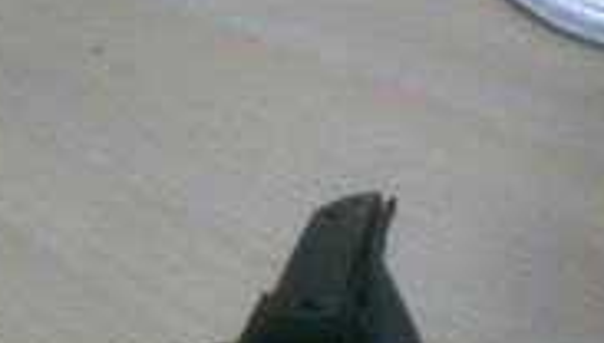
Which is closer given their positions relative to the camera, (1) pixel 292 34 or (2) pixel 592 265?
(2) pixel 592 265

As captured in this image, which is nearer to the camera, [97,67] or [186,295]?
[186,295]

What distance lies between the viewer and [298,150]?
20.2 centimetres

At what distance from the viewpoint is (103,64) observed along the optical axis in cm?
24.9

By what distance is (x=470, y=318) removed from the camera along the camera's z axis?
15.8 cm

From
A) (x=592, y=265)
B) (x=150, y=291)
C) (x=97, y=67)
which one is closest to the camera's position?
(x=592, y=265)

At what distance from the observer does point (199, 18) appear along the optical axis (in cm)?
24.2

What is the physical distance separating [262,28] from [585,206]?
116 millimetres

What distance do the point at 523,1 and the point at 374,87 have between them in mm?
47

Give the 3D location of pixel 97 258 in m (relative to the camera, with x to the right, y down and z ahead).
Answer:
(-0.055, 0.024, 0.210)

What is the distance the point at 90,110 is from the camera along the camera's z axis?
24.1 cm

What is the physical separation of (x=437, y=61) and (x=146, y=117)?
9.1 centimetres

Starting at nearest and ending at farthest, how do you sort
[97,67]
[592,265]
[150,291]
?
[592,265] → [150,291] → [97,67]

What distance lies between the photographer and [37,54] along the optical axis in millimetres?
262

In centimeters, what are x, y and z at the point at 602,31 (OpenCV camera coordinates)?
(7.6, -3.6, 17.3)

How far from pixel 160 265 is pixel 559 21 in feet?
0.41

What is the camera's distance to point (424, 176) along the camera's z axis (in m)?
0.18

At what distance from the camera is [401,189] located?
0.596 ft

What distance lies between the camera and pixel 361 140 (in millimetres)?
195

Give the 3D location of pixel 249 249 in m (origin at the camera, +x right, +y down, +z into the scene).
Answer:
(-0.013, 0.020, 0.193)

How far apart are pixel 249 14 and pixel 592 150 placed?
118mm

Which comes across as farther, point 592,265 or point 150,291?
point 150,291

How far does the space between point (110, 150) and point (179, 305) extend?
6.1 centimetres
